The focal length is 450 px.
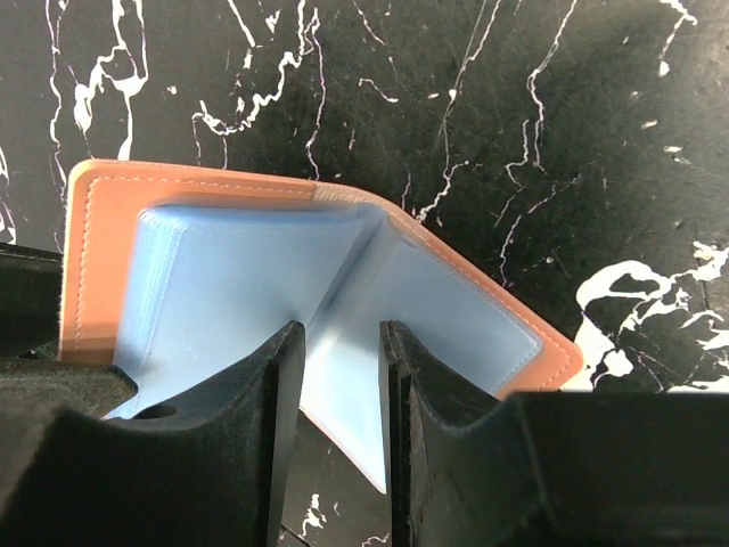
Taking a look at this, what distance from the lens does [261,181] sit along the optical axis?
0.115 metres

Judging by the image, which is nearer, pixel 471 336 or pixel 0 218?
pixel 471 336

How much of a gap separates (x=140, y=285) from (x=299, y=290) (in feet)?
0.145

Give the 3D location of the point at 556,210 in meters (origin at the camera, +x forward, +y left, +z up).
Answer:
(0.119, -0.051, 0.018)

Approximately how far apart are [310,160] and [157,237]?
0.202ft

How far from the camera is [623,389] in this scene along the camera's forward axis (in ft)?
0.424

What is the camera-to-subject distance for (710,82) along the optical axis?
0.094 m

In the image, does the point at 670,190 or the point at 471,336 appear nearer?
the point at 670,190

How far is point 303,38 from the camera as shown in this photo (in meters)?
0.133

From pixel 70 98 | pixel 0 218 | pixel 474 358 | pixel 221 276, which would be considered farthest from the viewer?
pixel 0 218

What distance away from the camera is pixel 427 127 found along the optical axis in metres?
0.126

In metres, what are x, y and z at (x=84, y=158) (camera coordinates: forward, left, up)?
(0.203, 0.128, 0.054)

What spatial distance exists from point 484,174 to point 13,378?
13.0 cm

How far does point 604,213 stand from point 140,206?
4.46 inches

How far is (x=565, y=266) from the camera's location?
0.404 ft

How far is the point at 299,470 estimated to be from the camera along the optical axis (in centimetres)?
22.0

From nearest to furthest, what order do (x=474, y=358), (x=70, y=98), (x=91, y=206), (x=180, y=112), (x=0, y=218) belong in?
(x=91, y=206) < (x=474, y=358) < (x=180, y=112) < (x=70, y=98) < (x=0, y=218)

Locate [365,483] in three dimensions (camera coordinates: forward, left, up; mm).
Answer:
(200, 0, -92)

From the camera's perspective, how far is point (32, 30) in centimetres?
18.6

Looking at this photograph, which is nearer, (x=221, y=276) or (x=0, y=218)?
(x=221, y=276)

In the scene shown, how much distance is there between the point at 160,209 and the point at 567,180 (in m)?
0.100

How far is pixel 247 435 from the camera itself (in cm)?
7.6

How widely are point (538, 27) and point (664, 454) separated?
0.341 feet
